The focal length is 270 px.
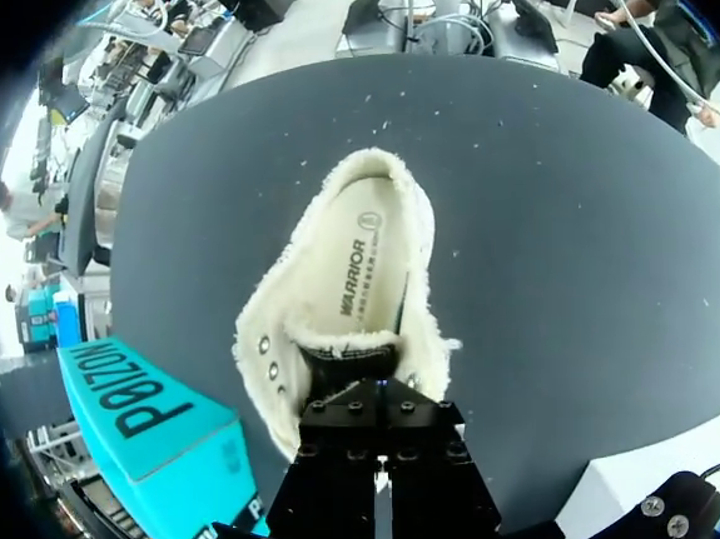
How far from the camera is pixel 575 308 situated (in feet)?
0.490

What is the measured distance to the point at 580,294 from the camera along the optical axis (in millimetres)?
148

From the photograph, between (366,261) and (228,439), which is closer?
(366,261)

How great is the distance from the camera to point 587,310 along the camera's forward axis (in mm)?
145

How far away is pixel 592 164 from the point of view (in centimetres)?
14.3

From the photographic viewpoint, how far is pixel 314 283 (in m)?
0.161

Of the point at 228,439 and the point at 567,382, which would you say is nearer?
the point at 567,382

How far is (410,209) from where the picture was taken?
0.464ft

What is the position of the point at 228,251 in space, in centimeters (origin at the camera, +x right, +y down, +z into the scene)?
(-13.2, -1.9, 24.2)

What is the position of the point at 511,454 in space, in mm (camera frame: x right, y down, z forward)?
(126, 157, 157)

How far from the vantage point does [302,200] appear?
218 mm

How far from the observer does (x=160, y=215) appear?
0.293 metres

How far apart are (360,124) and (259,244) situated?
13.8 centimetres

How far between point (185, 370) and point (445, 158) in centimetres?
36.6

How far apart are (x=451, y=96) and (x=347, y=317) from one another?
19.9 centimetres

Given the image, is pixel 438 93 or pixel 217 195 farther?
pixel 217 195

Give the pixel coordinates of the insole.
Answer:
[362, 265]

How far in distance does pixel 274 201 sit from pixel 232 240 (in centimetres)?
6.1
